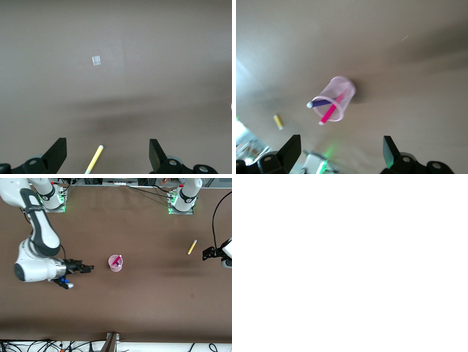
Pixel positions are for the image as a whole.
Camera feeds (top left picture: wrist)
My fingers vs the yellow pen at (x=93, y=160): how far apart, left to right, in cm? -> Left 7.3 cm.
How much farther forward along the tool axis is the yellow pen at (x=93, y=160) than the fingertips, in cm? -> About 30.9 cm.
